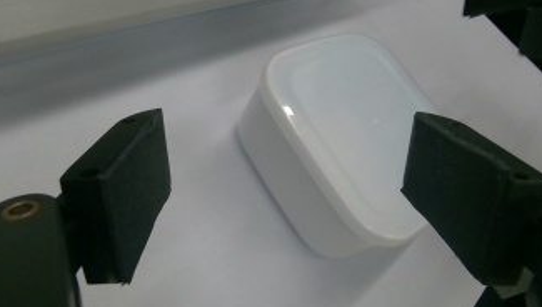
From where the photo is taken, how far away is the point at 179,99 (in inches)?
9.48

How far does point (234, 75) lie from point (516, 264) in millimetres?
223

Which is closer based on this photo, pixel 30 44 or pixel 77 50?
pixel 30 44

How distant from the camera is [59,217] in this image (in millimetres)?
69

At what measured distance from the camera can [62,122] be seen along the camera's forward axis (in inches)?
7.91

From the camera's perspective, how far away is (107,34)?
24.0 centimetres

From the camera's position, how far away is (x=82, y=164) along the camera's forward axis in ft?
0.25

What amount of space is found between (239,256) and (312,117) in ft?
0.29

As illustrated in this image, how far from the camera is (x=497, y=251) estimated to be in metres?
0.08

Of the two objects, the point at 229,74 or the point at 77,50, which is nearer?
the point at 77,50

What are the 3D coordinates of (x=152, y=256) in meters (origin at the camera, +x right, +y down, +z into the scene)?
(-0.062, 0.054, 0.190)

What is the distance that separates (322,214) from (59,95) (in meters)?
0.17

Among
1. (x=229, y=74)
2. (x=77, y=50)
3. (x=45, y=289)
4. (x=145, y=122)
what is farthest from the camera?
(x=229, y=74)

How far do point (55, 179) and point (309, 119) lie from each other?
0.447 ft

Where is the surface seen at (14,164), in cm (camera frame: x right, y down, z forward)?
(-13.1, 0.6, 18.1)

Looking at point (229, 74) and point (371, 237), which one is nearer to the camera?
point (371, 237)

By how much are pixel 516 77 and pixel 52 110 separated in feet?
1.71

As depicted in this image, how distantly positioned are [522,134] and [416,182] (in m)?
0.39

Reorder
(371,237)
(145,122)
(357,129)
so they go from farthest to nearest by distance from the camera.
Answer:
1. (357,129)
2. (371,237)
3. (145,122)

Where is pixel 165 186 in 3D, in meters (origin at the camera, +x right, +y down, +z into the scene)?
(-0.031, 0.010, 0.107)

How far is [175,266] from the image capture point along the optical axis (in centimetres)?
19.2

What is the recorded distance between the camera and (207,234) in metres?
0.21

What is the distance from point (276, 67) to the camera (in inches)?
7.77
